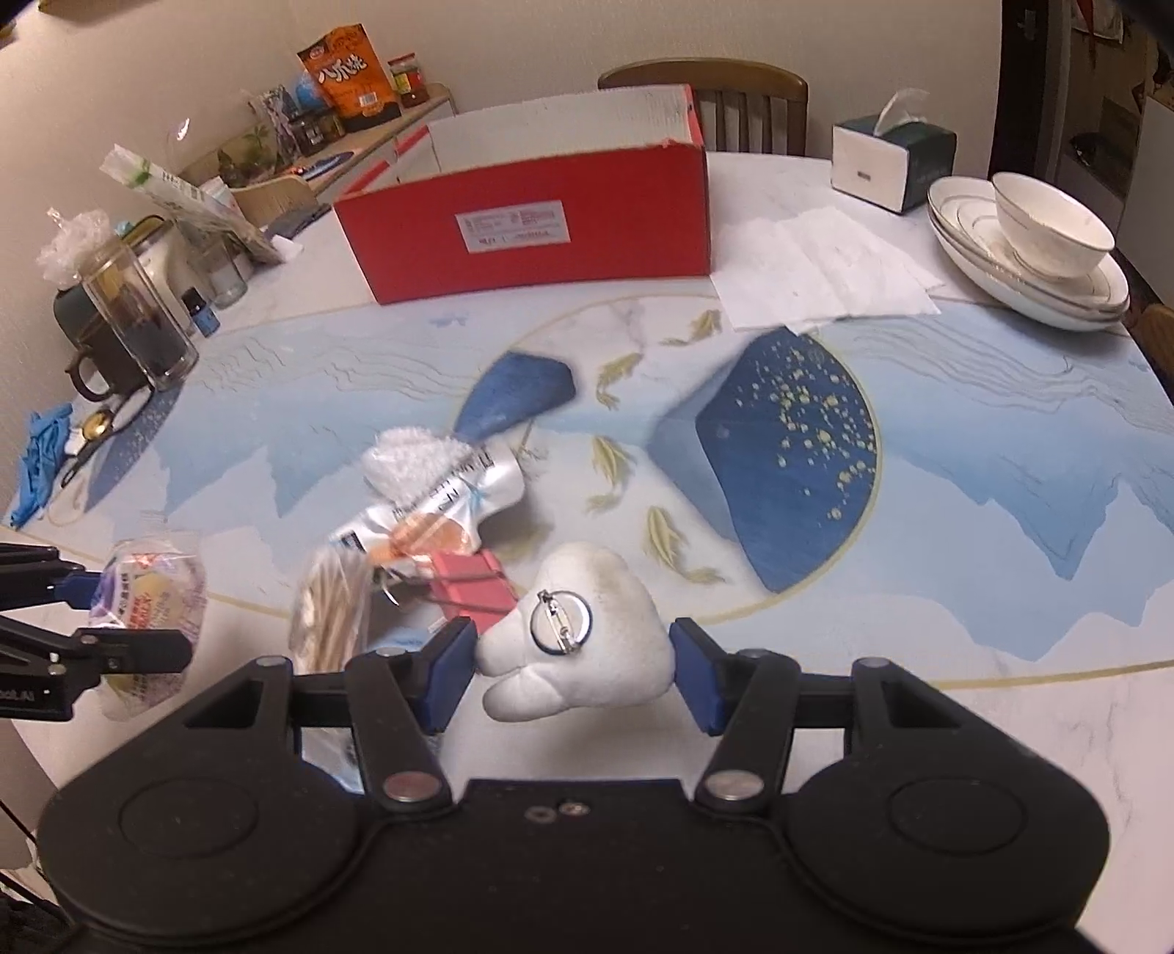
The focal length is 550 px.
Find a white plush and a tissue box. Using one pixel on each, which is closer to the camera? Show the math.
White plush: at (625, 664), depth ≈ 13.0 cm
Tissue box: at (890, 170), depth ≈ 37.8 cm
Comparison: 13.0 < 37.8
Closer: white plush
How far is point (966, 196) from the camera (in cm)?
34.3
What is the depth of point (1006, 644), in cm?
18.7
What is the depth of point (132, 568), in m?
0.17
